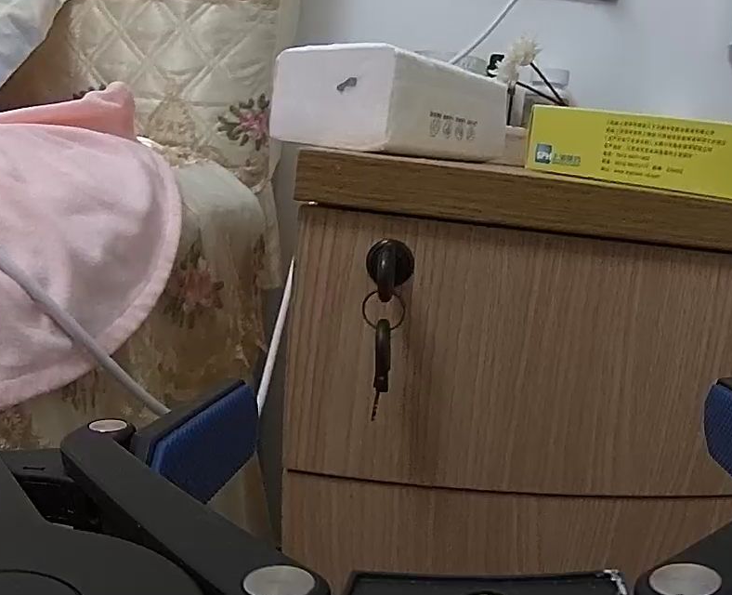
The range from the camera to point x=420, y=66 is 36.1 cm.
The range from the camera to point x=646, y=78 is 71.9 cm.
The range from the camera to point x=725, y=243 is 31.3 cm.
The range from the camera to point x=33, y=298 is 24.8 cm.
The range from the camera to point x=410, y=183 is 31.9 cm.
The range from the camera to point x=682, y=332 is 33.1 cm.
